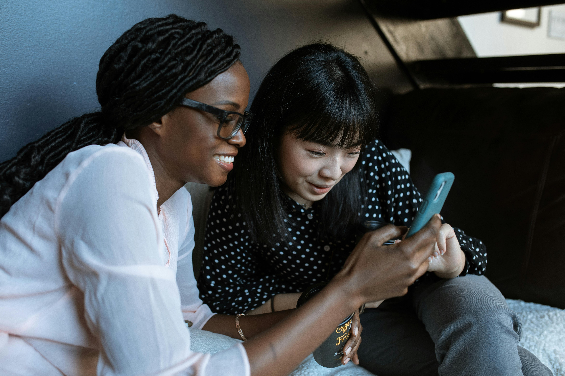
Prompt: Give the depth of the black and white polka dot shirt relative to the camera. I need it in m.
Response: Maybe 1.295 m.

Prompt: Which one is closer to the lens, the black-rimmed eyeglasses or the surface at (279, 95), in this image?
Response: The black-rimmed eyeglasses is the nearer one.

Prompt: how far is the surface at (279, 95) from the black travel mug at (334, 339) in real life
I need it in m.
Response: The distance is about 0.509 m.

